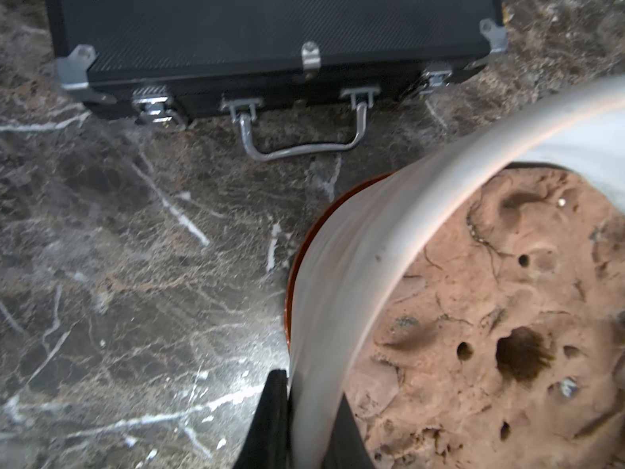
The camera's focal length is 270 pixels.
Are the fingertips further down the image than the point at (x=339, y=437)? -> No.
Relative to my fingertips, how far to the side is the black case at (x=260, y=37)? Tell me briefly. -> Probably 2.8 cm to the left.
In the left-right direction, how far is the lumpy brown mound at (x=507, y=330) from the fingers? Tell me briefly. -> 8.5 cm to the right, roughly.
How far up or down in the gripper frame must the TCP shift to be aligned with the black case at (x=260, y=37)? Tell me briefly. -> I'd say 11.4 cm up.
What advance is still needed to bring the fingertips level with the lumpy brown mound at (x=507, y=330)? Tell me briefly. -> 2.0 cm from the fingertips.
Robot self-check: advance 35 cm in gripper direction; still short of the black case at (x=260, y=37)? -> No.
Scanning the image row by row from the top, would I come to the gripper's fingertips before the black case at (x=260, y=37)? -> No.
